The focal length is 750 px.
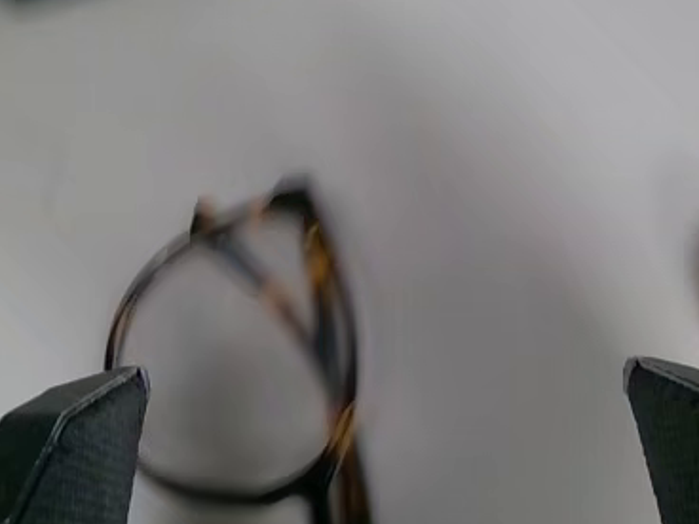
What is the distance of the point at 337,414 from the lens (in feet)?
0.476

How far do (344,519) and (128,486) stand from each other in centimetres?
5.7

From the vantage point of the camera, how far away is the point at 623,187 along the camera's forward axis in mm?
184

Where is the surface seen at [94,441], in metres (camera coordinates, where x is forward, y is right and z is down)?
(0.079, -0.028, 0.019)

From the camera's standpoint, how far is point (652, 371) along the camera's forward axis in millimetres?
96

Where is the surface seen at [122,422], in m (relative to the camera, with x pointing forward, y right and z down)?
(0.090, -0.028, 0.020)

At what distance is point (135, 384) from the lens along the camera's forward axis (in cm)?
9.6

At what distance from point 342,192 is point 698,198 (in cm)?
8.8

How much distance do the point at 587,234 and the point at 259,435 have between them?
0.292 ft

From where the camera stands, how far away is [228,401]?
140mm

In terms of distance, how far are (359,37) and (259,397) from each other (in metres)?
0.091

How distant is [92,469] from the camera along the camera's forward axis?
0.077 meters

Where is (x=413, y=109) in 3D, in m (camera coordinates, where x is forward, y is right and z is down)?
(0.179, 0.015, -0.035)

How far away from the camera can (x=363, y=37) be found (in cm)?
18.4

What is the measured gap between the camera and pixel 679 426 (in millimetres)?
89

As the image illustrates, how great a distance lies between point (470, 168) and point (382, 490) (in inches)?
3.02

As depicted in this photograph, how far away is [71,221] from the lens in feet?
0.481
